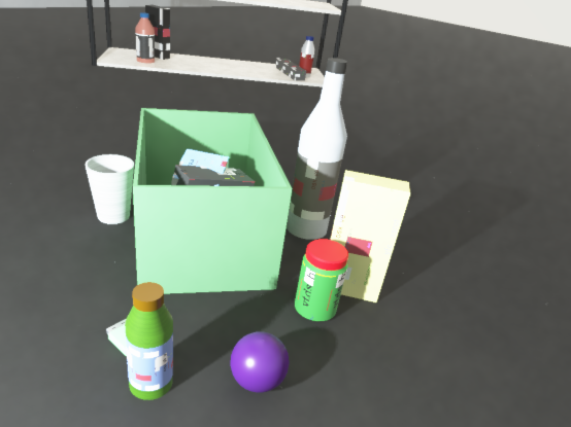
How far are the box near (368, 229) and the jar near (321, 280) from each other (centimetres)? Return JSON.

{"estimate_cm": 10.2}

Which is nearest the camera out of the bottle near (318, 159) and the jar near (321, 280)? Return JSON.

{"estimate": "jar"}

What's the straight distance from the surface at (356, 220) over to the bottle near (318, 159) (centimetres)? Return JSON.

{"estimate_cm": 15.5}

How far is the box near (368, 229) from me, looking through this camera (centimetres)? Return JSON.

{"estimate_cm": 63.4}

What is the distance between the camera and the surface at (356, 220) (centimetres)? Return JSON.

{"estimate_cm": 63.1}

